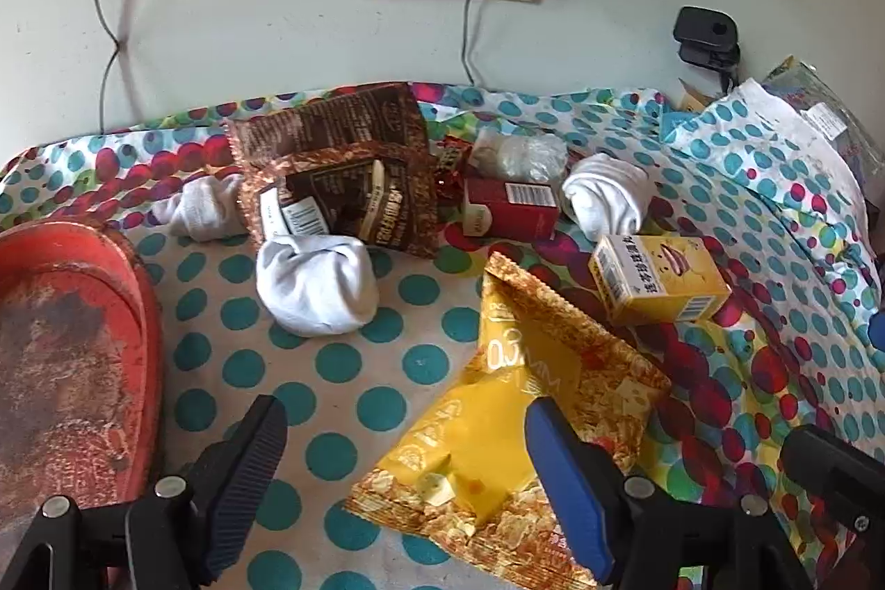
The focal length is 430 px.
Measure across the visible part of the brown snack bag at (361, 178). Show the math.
Actual size: about 12.5 cm
Edges: (239, 199), (432, 167)
Size in pixels = sqrt((432 - 239)^2 + (199 - 167)^2) = 196 px
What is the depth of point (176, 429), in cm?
18.9
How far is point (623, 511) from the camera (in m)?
0.064
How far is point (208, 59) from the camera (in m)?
0.344
